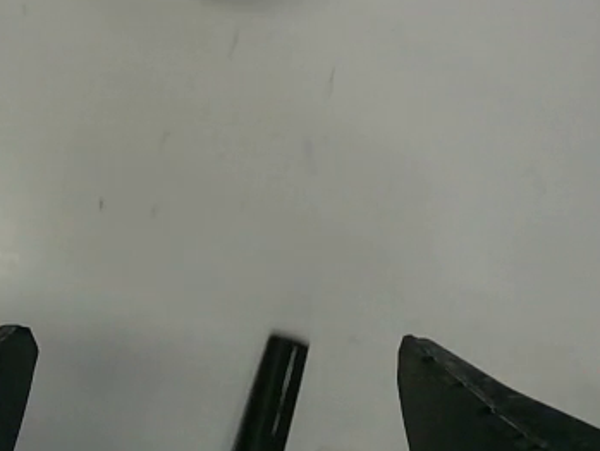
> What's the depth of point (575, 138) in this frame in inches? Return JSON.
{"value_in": 20.2}
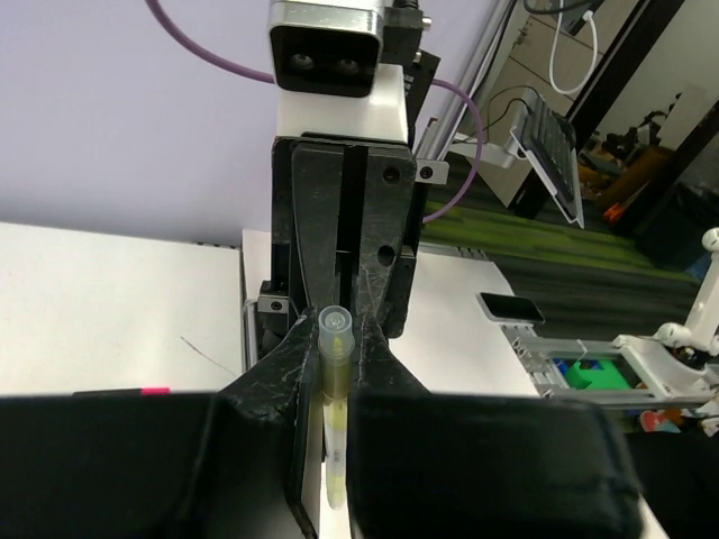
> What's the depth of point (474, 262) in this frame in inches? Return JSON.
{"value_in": 41.5}
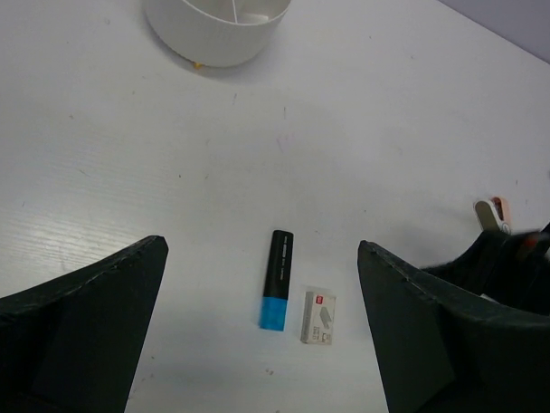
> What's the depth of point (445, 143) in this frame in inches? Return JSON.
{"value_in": 21.5}
